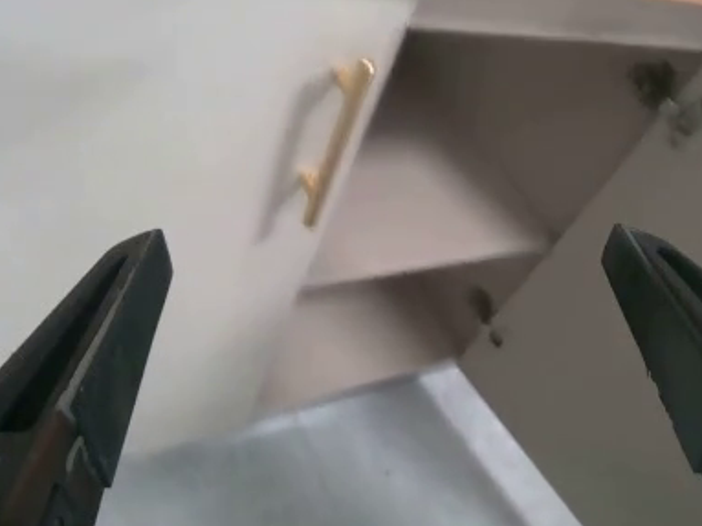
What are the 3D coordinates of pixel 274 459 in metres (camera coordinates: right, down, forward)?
(-0.121, 0.310, 0.934)

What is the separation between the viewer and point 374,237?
0.702 m

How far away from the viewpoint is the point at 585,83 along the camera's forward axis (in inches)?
29.13

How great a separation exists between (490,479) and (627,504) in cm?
28.0

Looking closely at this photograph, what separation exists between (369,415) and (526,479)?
12.12 inches

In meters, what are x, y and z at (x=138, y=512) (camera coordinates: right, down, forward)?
(-0.294, 0.345, 0.814)

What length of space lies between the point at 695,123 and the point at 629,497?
491 mm

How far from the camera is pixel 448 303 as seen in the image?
3.324 feet

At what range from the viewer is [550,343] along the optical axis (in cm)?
83.9

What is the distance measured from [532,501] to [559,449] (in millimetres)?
217

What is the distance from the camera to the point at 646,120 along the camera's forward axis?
676mm

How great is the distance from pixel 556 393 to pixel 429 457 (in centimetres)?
28.4

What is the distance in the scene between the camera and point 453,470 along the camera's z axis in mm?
1032

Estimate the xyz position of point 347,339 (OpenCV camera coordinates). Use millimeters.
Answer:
(-6, 118, 907)

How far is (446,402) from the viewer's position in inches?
43.97

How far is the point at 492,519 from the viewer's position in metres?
0.993

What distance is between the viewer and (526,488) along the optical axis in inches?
41.47

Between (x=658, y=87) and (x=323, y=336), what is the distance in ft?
1.777
